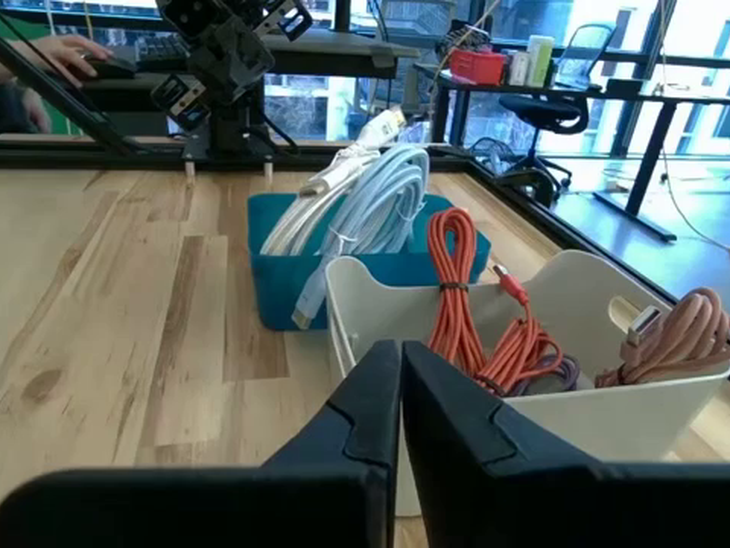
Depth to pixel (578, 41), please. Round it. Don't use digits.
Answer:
Three hundred fifty-six centimetres.
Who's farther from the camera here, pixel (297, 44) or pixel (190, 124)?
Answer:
Pixel (297, 44).
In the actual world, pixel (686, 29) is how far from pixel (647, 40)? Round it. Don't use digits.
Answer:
Fifty centimetres.
